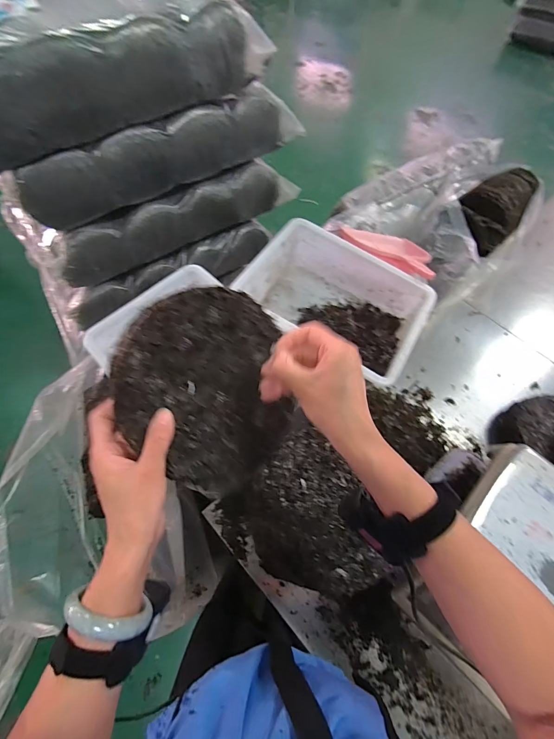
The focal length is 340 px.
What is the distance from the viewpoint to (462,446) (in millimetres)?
866

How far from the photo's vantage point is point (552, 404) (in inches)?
33.00

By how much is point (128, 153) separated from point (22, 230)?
2.336ft

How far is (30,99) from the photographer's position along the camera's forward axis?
69.2cm

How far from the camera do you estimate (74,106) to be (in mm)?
761

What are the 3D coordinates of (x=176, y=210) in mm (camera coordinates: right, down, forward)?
(-327, -517, 1091)

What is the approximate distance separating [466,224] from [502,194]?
26.5 cm

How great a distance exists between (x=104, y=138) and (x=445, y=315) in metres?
1.071

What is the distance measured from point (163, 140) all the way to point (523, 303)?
1.253 meters

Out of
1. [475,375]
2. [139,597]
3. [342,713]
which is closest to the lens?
[139,597]

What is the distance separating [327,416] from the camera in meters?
0.284

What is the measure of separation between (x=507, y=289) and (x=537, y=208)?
0.344 metres

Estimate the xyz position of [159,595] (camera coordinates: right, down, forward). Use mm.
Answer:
(-120, 230, 342)

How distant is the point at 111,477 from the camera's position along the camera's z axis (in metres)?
0.300

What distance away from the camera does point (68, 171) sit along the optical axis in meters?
0.829

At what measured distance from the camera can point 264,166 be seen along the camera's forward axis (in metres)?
1.199

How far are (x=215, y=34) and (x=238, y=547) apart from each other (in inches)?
47.36

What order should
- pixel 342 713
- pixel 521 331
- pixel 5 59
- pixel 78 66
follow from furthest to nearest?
pixel 521 331 > pixel 78 66 > pixel 5 59 > pixel 342 713

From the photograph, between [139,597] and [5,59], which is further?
[5,59]

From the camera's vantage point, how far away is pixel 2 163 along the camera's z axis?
73.3 centimetres

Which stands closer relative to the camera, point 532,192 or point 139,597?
point 139,597

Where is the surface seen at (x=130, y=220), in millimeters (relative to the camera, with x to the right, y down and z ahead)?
(-448, -455, 1028)

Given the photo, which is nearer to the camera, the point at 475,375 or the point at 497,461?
the point at 497,461
